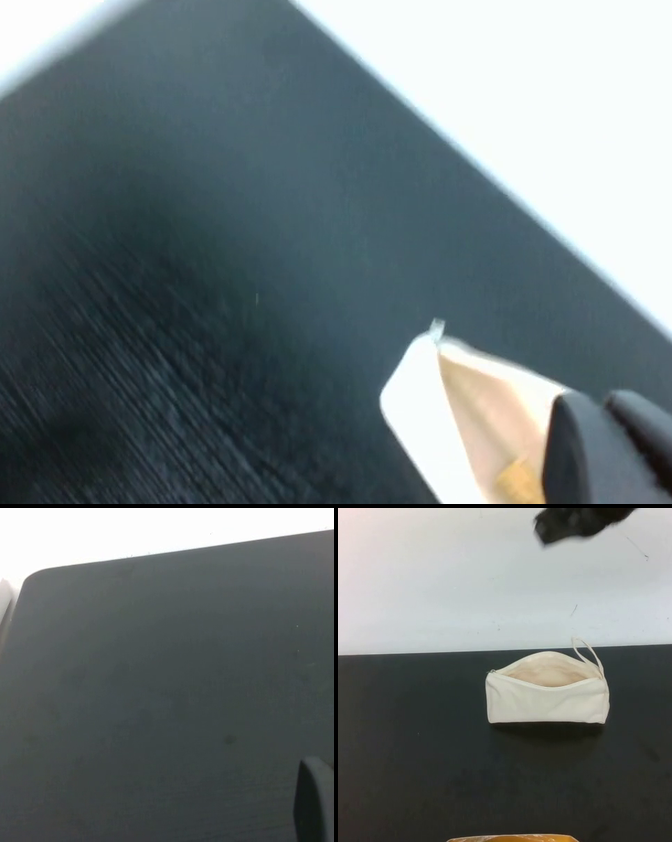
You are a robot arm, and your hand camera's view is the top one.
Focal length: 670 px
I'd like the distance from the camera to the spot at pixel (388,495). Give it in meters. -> 0.47m.
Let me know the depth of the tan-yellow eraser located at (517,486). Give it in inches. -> Estimated at 16in.
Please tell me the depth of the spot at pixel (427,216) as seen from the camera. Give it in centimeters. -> The camera is 56cm from the spot at pixel (427,216).
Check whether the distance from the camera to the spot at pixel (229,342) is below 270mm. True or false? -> false
